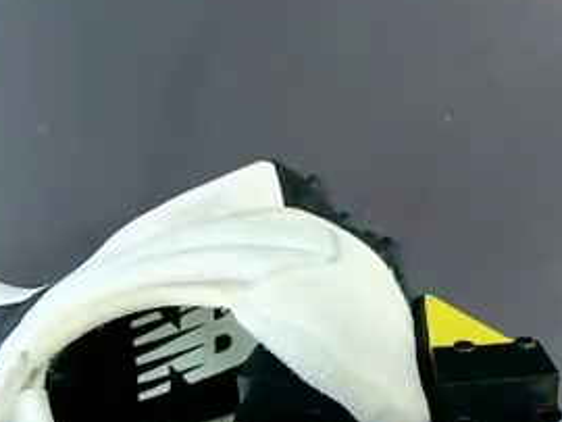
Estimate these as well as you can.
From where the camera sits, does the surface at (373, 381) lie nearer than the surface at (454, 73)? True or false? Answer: True
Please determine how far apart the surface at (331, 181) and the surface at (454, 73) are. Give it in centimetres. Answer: 10.9 cm
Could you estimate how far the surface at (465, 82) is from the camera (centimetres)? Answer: 26.2 cm
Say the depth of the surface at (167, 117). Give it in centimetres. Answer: 26.8 cm
